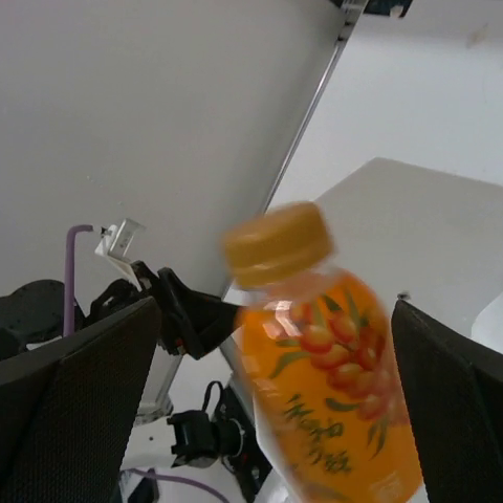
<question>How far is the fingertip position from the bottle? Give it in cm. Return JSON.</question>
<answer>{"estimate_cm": 2.1}</answer>
